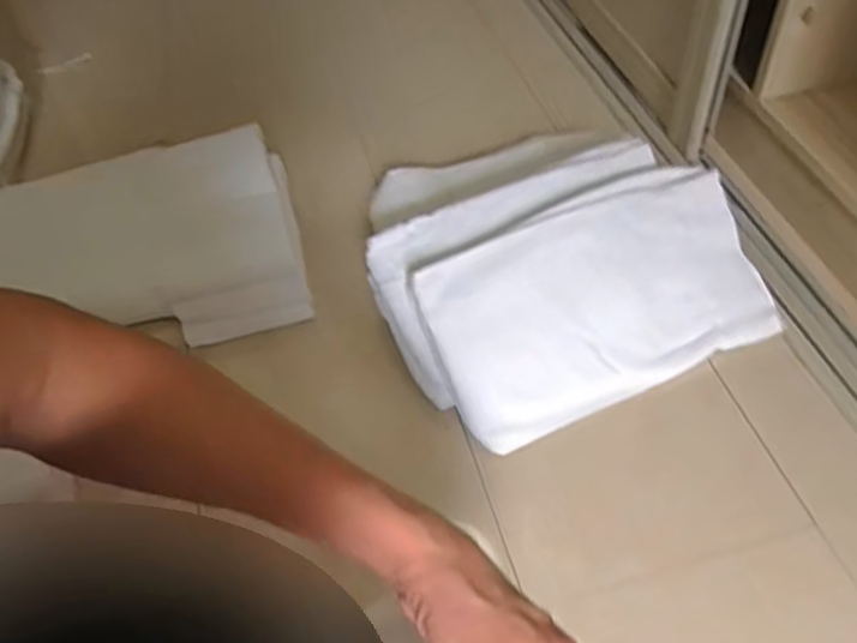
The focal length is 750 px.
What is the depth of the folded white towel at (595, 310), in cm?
75.0
